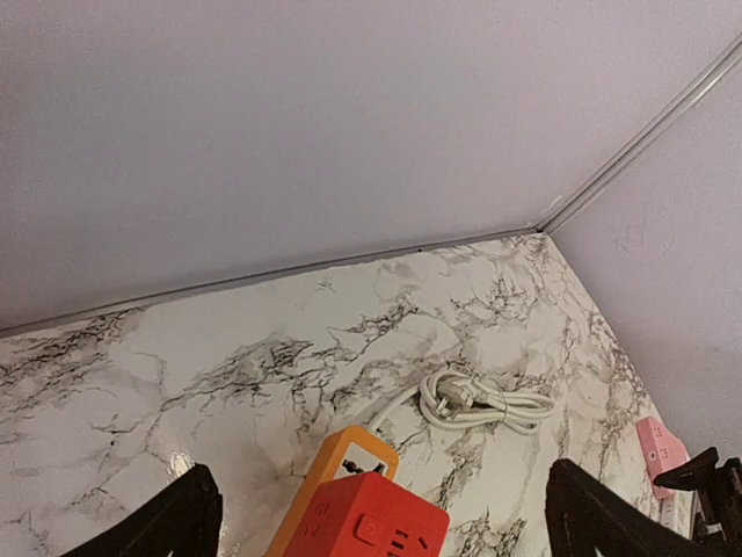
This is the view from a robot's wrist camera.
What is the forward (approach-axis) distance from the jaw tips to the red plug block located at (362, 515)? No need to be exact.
4 centimetres
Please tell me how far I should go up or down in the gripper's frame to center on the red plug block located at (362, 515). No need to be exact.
down by 8 centimetres
